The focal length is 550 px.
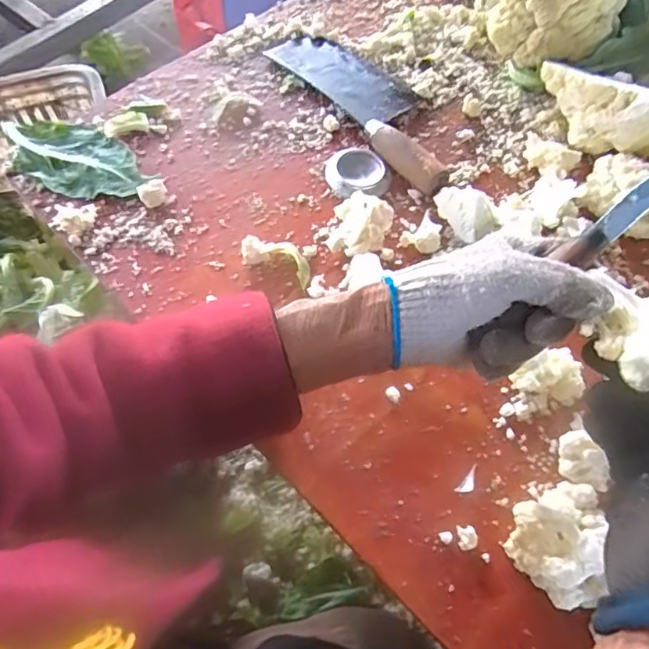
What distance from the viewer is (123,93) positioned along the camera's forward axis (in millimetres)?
569

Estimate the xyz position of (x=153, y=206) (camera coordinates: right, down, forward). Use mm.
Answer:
(-154, -106, 493)

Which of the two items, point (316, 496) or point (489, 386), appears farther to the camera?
point (489, 386)

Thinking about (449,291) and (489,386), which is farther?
(489,386)

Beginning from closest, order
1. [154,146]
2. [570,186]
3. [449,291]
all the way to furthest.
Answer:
[449,291], [570,186], [154,146]

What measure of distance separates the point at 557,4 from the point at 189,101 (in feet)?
1.22

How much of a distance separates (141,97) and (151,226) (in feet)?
0.56

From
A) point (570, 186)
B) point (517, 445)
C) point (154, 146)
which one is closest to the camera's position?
point (517, 445)

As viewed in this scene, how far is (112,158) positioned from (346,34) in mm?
298

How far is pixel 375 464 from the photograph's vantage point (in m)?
0.40

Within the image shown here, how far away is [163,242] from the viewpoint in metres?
0.47

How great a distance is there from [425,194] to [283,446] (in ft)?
0.87

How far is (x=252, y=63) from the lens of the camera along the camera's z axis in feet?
1.94

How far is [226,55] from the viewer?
23.52 inches

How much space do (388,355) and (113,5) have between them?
975 millimetres

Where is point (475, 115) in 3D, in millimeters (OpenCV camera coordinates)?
(156, -216, 563)

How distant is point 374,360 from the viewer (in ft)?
1.10

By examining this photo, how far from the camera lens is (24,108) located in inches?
27.65

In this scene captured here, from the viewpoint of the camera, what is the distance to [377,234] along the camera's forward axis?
457mm

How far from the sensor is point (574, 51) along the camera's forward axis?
0.54 meters

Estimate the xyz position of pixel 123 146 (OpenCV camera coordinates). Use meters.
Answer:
(-0.194, -0.172, 0.527)

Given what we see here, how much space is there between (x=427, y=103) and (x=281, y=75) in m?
0.16

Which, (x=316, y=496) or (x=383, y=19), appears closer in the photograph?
(x=316, y=496)
